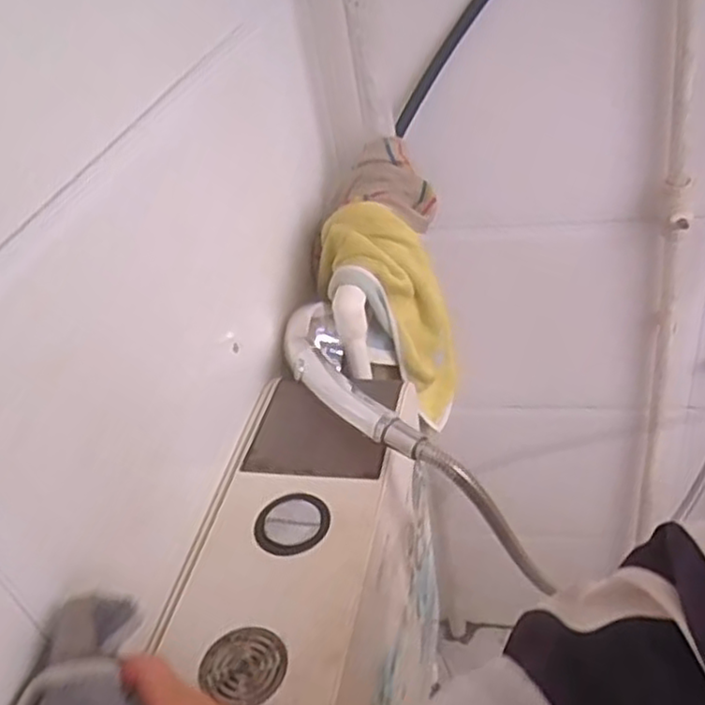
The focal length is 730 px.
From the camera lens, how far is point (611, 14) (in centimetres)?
69.2

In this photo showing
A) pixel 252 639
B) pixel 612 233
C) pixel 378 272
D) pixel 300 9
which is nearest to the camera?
pixel 252 639

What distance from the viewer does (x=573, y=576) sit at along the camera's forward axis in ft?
4.038

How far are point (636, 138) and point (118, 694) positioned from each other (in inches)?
27.35

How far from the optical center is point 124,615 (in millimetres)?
379

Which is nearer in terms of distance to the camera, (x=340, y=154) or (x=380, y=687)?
(x=380, y=687)

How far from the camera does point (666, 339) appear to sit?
3.064ft

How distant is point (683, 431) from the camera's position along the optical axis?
41.09 inches

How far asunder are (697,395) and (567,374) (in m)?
0.185

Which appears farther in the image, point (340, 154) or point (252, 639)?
point (340, 154)

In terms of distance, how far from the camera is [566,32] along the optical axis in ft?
2.312

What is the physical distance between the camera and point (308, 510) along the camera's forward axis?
0.537m

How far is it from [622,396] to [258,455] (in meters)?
0.623

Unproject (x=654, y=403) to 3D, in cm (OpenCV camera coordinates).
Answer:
(43.0, 7.3, 101.8)

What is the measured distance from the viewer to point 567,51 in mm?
718

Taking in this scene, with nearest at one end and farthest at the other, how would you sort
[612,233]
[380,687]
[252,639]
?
[252,639], [380,687], [612,233]

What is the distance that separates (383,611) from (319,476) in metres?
0.122

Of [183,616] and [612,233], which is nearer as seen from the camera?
[183,616]

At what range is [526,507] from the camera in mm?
1197

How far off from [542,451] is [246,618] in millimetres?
739

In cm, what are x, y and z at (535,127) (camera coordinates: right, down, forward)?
(19.5, -23.9, 78.1)

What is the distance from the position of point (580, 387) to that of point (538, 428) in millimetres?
102

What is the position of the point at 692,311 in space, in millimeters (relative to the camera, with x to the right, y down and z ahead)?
(423, -51, 890)
